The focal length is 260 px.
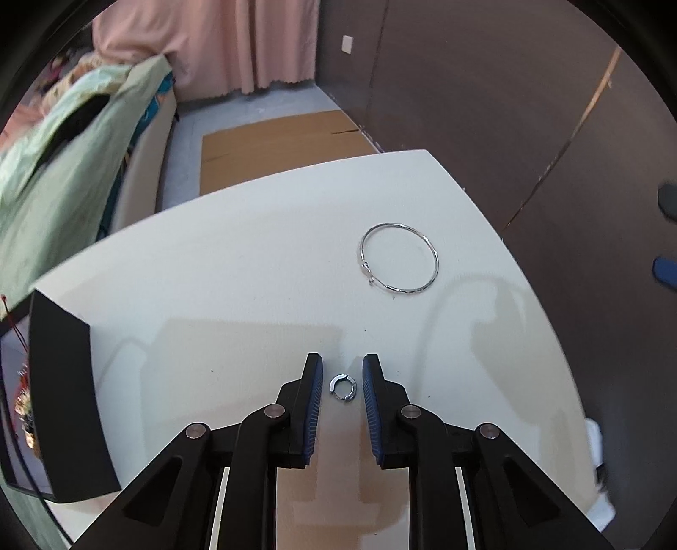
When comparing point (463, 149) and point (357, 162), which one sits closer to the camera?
point (357, 162)

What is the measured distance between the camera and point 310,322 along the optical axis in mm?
136

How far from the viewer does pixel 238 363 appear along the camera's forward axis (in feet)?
0.406

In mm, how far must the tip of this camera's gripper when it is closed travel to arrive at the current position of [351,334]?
15

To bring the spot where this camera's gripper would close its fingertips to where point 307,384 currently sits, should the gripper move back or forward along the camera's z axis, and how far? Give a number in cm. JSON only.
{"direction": "back", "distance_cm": 4.0}

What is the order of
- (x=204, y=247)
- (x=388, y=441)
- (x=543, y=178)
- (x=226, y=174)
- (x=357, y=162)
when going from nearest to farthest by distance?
(x=388, y=441), (x=204, y=247), (x=357, y=162), (x=543, y=178), (x=226, y=174)

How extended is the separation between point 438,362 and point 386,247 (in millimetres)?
76

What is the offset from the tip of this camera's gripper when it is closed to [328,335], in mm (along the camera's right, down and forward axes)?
(-6, -13, 3)

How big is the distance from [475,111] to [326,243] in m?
0.579

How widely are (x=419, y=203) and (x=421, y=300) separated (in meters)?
0.078

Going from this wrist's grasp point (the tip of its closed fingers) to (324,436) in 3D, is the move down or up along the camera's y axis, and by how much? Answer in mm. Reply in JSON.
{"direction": "down", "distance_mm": 34}

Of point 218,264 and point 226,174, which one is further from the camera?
point 226,174

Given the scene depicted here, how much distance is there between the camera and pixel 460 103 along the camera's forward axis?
45.9 cm

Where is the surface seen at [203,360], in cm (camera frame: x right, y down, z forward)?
(-7.3, 3.5, 12.2)

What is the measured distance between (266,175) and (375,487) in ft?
2.952

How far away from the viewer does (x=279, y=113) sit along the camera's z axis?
101.0 cm

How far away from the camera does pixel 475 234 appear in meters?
0.170

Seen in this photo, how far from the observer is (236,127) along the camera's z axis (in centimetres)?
94.6

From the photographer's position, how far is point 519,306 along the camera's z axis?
5.80 inches

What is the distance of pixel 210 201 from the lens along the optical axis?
16.7cm

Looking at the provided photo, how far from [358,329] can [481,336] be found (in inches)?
2.95

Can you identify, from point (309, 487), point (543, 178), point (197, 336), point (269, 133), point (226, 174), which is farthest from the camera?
point (269, 133)

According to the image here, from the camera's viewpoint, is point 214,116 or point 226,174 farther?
point 214,116

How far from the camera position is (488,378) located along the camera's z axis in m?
0.128

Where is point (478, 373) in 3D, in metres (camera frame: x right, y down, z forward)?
(0.079, 0.045, 0.129)

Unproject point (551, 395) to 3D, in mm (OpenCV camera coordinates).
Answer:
(140, 68, 121)

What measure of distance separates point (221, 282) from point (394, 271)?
103mm
